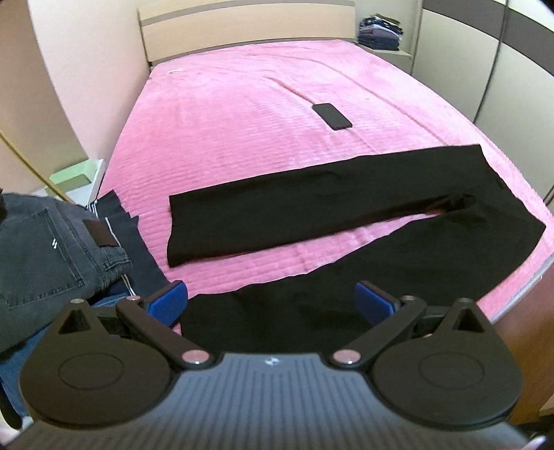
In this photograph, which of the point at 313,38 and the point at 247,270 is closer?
the point at 247,270

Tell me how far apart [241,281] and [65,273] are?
0.293 meters

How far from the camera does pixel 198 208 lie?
1.709 ft

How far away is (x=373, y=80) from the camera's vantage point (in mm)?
938

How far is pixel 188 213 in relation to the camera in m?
0.513

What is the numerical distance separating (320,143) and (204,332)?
0.525 m

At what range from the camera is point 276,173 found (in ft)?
1.869

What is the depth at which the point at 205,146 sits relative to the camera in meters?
0.664

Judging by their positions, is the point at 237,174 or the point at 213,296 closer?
the point at 213,296

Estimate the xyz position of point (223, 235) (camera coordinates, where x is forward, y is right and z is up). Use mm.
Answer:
(478, -95, -14)

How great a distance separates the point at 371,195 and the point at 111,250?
0.519 metres

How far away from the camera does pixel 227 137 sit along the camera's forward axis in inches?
26.89

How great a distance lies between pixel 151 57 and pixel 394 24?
1778 mm

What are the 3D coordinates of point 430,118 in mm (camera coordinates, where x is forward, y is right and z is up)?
(751, 558, 389)

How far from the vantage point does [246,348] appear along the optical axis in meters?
0.357

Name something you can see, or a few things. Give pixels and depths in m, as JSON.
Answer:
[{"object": "black phone", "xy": [332, 115], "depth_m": 0.732}, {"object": "pink bed", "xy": [225, 131], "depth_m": 0.698}]

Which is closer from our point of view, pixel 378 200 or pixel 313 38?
pixel 378 200

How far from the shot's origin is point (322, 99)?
0.807 metres
